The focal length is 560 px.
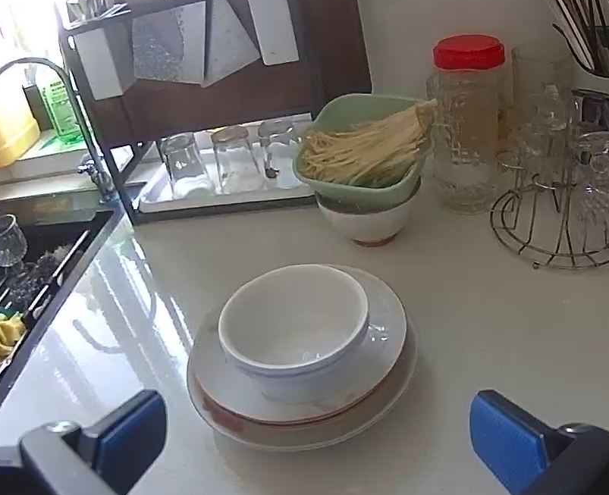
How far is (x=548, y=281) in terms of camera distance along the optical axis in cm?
53.1

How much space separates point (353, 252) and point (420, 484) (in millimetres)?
298

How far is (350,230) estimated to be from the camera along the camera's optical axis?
1.961 feet

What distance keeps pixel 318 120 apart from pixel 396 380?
1.066ft

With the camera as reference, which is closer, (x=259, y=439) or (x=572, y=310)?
(x=259, y=439)

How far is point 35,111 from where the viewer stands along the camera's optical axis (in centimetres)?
101.6

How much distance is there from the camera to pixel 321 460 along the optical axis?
1.384ft

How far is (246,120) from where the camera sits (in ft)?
2.420

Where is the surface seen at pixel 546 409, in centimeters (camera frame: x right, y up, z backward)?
(19.7, -13.2, -41.4)

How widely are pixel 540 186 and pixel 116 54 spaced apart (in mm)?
540

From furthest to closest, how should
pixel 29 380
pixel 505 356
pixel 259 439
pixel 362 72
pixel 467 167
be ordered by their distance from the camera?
pixel 362 72 → pixel 467 167 → pixel 29 380 → pixel 505 356 → pixel 259 439

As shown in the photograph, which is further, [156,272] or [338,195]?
[156,272]

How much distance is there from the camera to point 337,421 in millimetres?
396

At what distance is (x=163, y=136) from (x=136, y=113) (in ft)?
0.170

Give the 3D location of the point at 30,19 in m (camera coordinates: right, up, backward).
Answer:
(-0.530, 0.442, -0.929)

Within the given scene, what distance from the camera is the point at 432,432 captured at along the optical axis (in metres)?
0.423

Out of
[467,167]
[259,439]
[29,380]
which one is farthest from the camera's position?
[467,167]

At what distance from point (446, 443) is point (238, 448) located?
0.170 metres

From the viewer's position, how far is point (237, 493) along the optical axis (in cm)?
40.8

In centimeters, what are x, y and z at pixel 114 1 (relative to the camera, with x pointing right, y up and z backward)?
(-23.1, 29.8, -60.9)

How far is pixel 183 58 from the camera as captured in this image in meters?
0.638

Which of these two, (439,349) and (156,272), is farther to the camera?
(156,272)

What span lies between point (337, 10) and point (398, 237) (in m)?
0.293
